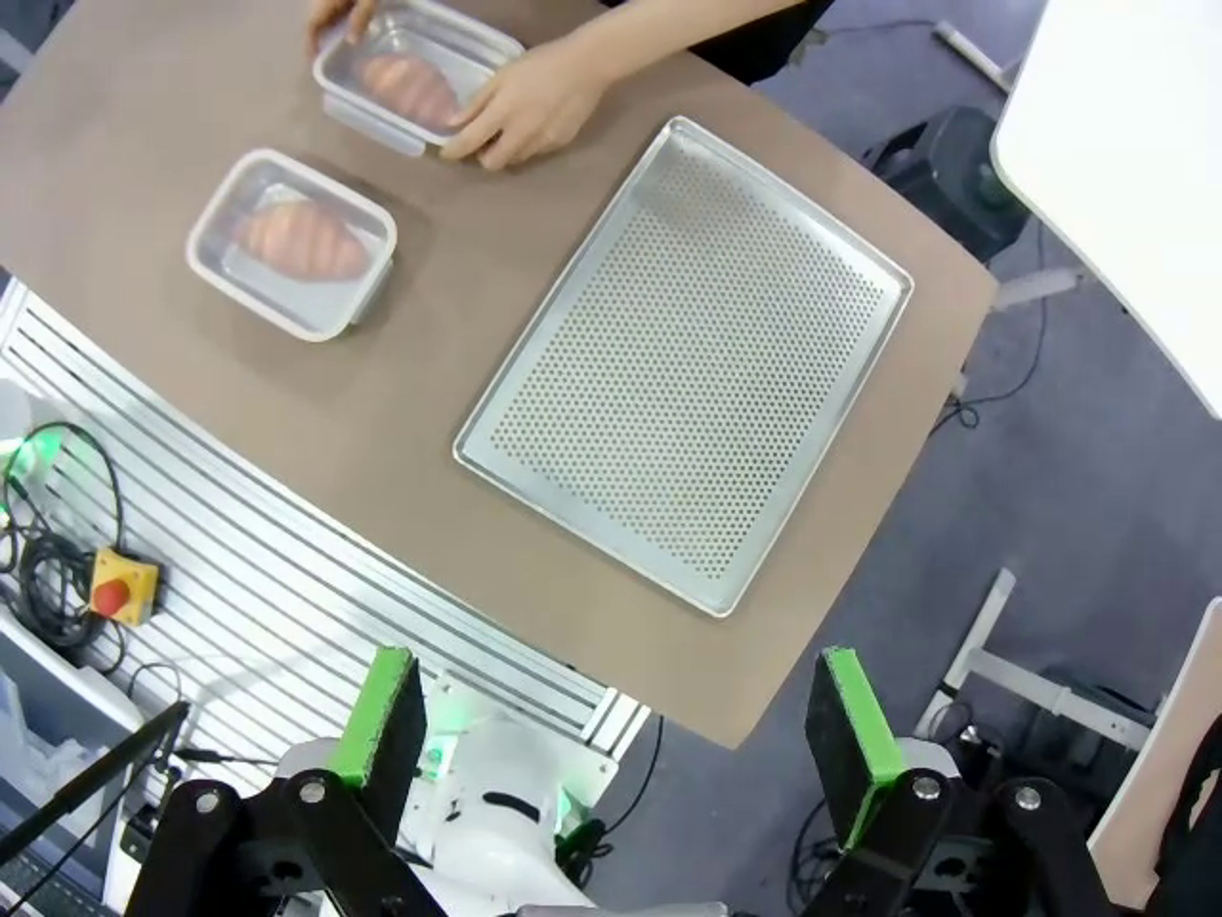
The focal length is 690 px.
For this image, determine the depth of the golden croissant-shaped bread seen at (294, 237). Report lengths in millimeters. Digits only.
561

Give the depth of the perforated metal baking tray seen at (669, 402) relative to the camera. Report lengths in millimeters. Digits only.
648

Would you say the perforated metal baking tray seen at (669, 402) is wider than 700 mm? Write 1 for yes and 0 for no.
0

